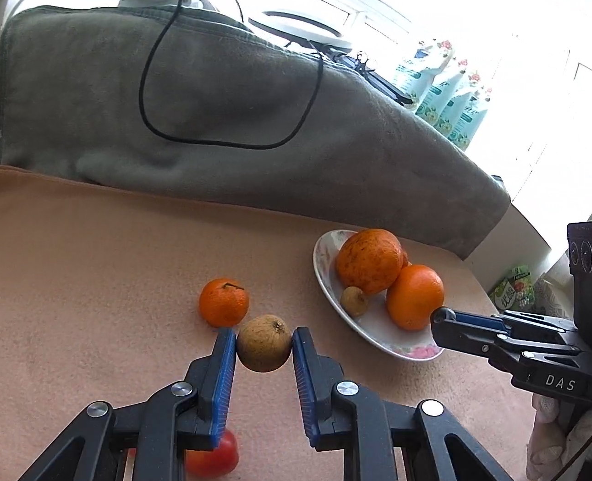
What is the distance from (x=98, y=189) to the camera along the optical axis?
0.239 metres

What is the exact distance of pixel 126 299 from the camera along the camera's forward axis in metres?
0.176

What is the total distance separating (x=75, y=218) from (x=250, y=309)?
18.7 centimetres

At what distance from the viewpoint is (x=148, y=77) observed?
0.618 feet

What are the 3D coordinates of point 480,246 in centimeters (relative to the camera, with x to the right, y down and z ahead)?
(44.2, 0.4, 56.5)

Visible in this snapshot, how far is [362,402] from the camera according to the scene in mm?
70

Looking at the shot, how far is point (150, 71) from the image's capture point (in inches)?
7.32

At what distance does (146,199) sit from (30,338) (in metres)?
0.188

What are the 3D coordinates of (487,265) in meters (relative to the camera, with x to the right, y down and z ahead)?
(0.537, 0.057, 0.648)

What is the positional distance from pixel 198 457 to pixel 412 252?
1.363 feet

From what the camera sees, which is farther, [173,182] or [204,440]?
[173,182]

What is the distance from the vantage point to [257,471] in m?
0.124

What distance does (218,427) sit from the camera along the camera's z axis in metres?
0.064

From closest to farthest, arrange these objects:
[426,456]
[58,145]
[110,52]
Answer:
[426,456] < [110,52] < [58,145]

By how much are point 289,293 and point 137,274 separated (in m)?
0.135

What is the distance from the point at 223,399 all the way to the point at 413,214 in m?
0.403

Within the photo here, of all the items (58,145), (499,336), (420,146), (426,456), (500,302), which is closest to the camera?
(426,456)

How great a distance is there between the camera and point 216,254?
25.3 cm

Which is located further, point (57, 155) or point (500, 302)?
point (500, 302)

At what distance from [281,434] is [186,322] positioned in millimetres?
105

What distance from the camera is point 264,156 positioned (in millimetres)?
269

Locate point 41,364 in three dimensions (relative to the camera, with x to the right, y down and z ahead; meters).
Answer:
(-0.156, 0.074, 0.106)
